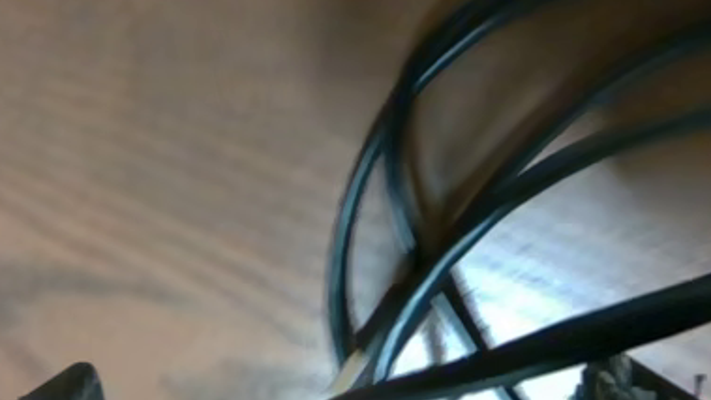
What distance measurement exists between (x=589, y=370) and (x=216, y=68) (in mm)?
116

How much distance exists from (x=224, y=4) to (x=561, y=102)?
0.087 metres

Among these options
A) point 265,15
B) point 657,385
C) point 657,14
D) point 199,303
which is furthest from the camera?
point 199,303

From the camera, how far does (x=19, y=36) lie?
17.9cm

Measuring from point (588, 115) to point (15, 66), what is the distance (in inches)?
6.47

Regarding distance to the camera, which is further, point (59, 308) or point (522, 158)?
point (59, 308)

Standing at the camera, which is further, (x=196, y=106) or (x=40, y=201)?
(x=40, y=201)

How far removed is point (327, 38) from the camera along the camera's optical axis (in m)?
0.149

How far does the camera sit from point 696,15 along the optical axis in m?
0.124

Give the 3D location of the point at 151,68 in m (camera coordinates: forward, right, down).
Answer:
(0.167, -0.057, -0.037)

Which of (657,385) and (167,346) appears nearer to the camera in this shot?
(657,385)

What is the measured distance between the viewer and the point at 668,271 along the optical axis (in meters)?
0.136

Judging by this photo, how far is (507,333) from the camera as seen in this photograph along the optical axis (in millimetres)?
151

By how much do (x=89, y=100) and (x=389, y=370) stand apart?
0.116 meters

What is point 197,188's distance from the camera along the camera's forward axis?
17.1 centimetres

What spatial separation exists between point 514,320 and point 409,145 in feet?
0.163

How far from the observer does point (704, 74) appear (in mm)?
126

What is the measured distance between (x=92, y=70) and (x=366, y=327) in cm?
10.8

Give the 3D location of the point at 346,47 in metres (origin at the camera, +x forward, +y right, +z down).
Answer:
(0.148, -0.002, -0.037)

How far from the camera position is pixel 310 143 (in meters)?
0.157

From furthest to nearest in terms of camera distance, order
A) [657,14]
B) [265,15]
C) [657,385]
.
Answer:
[265,15]
[657,14]
[657,385]

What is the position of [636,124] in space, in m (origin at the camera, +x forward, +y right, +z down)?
(0.132, 0.060, -0.016)

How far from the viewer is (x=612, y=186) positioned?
0.136 m
